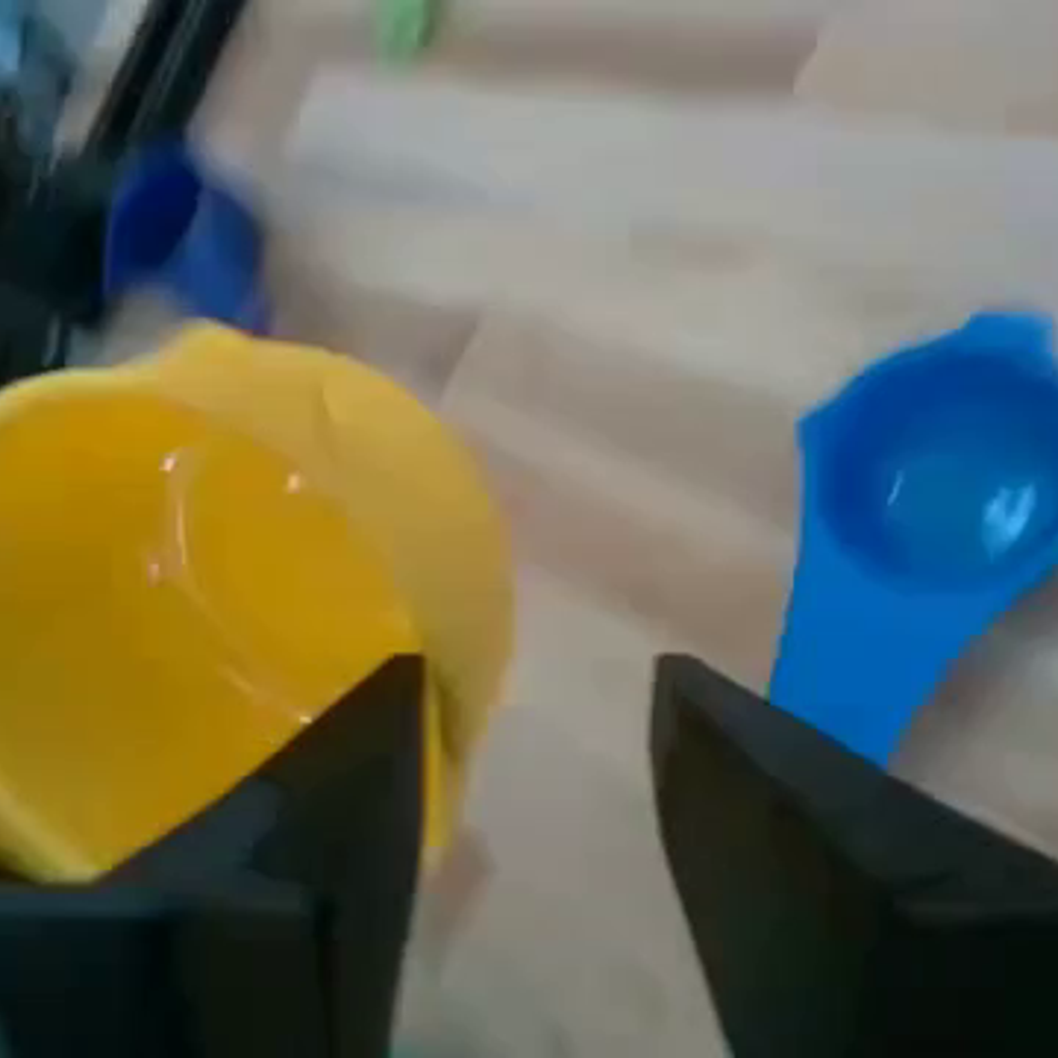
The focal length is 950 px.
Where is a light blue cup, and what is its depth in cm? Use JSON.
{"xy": [953, 451], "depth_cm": 25.5}
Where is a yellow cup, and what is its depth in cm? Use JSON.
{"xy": [189, 530], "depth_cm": 14.6}
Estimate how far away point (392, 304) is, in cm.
41.6
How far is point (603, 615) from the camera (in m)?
0.313
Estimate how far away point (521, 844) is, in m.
0.309
